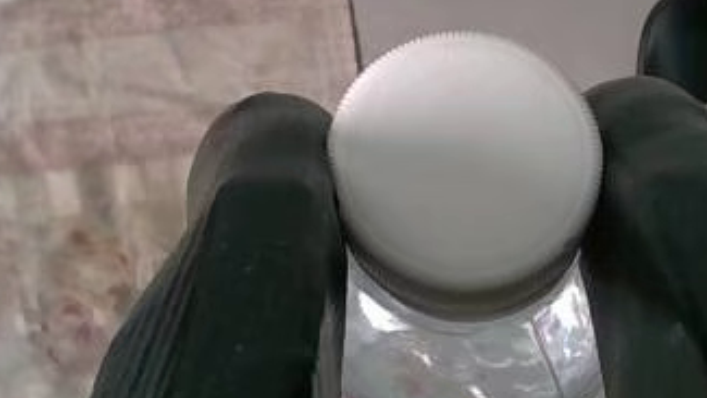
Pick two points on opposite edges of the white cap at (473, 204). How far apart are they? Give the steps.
True size ≈ 2.8 cm
Edge pixels: (445, 33), (492, 314)
Size in the image = √((492 - 445)² + (314 - 33)²) = 285 px
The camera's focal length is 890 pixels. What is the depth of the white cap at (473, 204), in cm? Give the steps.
Distance from the camera = focal length · true size / size in the image = 890 · 2.8 / 285 = 8.7 cm
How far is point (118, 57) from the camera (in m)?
0.69
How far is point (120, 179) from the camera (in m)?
0.71
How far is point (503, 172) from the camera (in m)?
0.08
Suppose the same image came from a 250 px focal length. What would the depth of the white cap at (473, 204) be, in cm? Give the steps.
Distance from the camera = focal length · true size / size in the image = 250 · 2.8 / 285 = 2.5 cm
